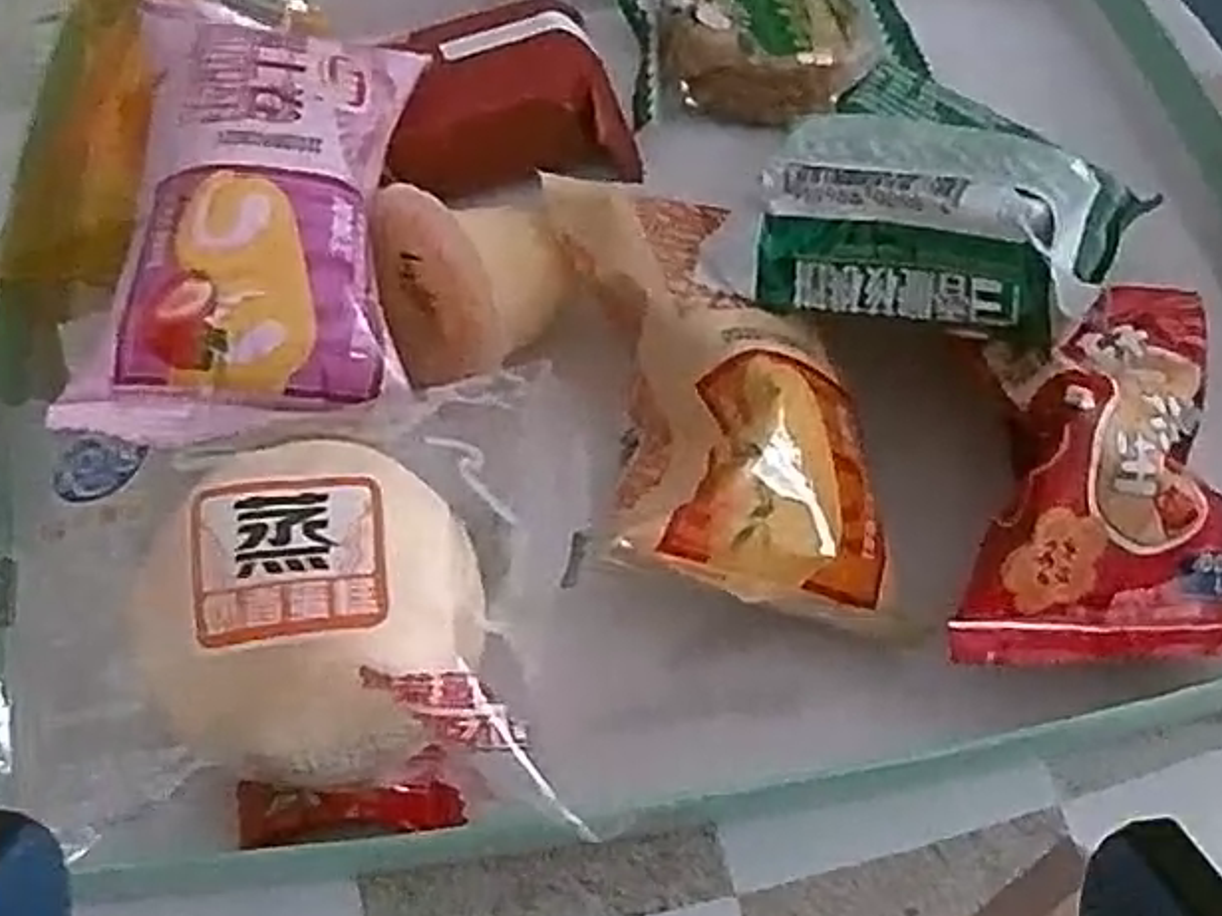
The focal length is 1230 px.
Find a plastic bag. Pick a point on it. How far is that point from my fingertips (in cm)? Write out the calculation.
Where the fingertips would meet: at (573, 798), depth ≈ 12.9 cm
Plastic bag: at (305, 609), depth ≈ 17.2 cm
Ahead = object depth - fingertip depth = 17.2 - 12.9 = 4.3 cm
Right of the fingertips ≈ -3.8 cm
Down from the fingertips ≈ -1.5 cm
Total distance = √(ahead² + right² + down²) = √(4.3² + (-3.8)² + (-1.5)²) = 5.9 cm
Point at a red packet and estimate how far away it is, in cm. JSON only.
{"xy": [1111, 555], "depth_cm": 21.1}
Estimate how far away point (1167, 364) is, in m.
0.22
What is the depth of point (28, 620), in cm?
23.4
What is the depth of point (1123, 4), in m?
0.30
